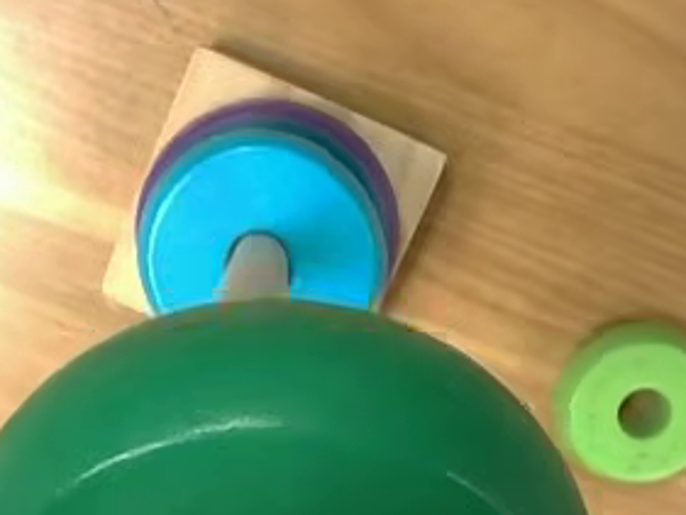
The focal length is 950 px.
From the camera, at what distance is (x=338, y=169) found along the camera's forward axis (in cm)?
24.4

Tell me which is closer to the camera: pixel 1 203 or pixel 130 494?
pixel 130 494

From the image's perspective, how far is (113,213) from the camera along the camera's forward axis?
31.2 cm

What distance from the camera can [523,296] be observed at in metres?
0.322

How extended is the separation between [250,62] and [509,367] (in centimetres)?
13.4

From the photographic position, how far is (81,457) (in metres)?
0.074

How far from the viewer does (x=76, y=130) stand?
0.306m

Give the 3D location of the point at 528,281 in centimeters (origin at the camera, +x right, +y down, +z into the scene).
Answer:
(6.1, 0.8, 32.1)

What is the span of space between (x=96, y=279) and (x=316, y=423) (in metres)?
0.256

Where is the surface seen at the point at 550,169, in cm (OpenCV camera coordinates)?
(6.7, -2.8, 31.4)

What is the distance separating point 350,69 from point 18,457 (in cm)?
24.1

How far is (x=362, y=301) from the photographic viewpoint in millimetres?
251

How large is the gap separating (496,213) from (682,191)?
6.0cm

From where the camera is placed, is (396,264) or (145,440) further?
(396,264)

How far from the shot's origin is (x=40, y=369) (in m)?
0.321

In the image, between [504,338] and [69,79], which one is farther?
[504,338]

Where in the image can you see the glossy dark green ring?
[277, 416]

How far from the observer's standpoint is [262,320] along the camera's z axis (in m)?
0.082
